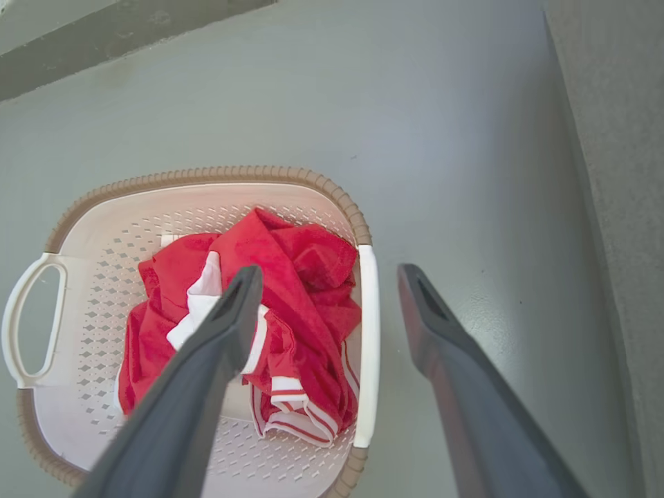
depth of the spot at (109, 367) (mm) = 310
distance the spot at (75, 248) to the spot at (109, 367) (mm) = 119
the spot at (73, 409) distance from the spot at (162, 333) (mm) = 91
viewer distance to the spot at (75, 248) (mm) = 281
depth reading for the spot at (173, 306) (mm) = 302
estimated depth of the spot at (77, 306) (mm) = 287
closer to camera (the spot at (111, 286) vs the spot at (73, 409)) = spot at (73, 409)
